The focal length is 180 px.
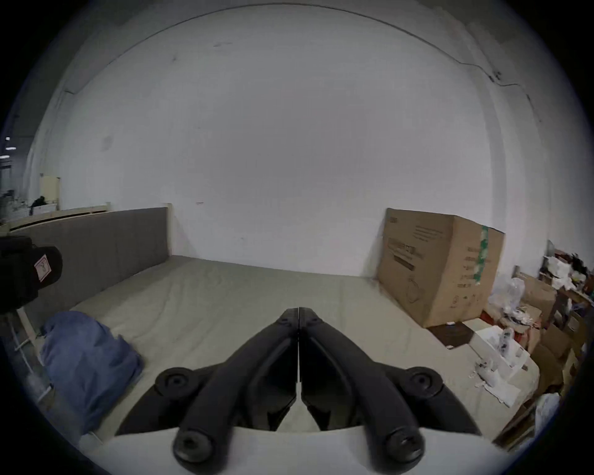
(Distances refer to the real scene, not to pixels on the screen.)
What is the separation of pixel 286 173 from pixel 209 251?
740 mm

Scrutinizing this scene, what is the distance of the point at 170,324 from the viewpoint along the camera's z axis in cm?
45.7

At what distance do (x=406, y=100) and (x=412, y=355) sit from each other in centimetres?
159.9

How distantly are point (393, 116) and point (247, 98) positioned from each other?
3.396 feet

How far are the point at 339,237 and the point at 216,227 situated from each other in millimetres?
823

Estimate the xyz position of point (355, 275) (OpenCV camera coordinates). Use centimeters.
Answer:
(40.6, 25.9, 117.0)

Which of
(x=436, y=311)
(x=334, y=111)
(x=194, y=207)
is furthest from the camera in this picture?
(x=194, y=207)

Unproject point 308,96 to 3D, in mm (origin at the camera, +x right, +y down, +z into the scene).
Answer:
(78, -943, 925)

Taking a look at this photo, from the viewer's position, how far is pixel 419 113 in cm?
92.0

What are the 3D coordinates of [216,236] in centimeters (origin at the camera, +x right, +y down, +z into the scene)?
(-54.8, -1.3, 111.3)

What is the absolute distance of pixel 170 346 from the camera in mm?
368

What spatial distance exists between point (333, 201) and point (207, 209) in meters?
0.830

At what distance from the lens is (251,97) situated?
3.021 ft

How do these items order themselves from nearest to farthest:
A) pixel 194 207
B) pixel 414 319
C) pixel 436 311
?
pixel 436 311 → pixel 414 319 → pixel 194 207

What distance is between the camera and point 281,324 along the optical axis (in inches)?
3.46

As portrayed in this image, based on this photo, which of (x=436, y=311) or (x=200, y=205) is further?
(x=200, y=205)

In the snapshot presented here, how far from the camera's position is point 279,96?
924 mm

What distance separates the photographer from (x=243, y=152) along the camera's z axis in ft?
3.303

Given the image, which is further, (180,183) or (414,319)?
(180,183)

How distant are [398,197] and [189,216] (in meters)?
1.462

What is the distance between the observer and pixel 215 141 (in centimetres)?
98.3

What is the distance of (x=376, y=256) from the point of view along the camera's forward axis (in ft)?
3.763

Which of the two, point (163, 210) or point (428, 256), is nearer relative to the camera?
point (428, 256)
